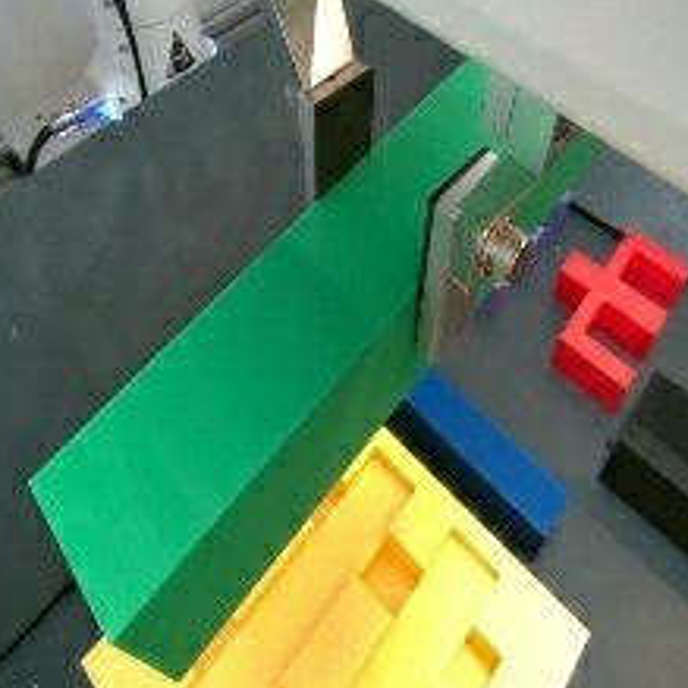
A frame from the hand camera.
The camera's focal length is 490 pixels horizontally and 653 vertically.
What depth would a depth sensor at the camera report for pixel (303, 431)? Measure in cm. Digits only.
12.4

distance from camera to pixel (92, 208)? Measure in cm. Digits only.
39.6

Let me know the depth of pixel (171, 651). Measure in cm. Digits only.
11.9

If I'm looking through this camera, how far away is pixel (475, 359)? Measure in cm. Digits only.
47.9

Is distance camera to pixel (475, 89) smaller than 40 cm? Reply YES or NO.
YES.

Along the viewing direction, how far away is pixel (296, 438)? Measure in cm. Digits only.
12.3

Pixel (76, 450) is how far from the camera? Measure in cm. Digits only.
11.9

